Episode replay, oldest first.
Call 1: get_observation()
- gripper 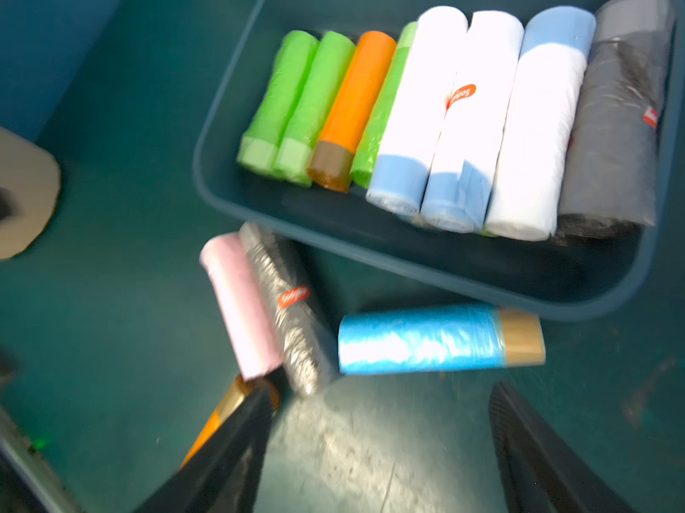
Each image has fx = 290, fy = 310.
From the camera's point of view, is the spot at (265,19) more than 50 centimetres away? no
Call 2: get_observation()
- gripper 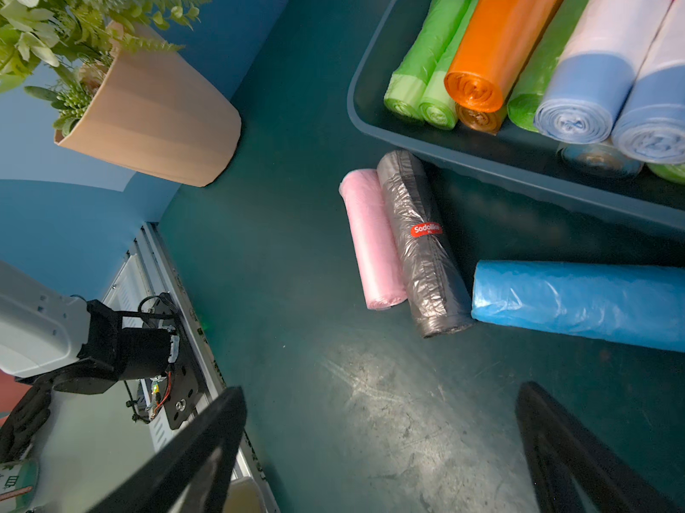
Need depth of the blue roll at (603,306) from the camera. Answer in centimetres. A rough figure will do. 15
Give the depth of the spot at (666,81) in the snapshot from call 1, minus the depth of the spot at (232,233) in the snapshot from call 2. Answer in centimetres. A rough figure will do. -31
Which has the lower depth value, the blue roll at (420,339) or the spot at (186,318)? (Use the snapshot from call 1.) blue roll at (420,339)
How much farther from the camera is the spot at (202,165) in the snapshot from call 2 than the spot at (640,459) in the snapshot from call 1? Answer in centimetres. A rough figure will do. 30
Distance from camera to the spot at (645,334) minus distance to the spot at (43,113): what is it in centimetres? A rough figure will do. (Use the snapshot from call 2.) -33
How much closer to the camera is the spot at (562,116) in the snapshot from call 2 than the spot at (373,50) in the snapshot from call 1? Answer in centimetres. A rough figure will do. 10
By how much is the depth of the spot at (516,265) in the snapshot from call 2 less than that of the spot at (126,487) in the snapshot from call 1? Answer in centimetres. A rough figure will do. 13
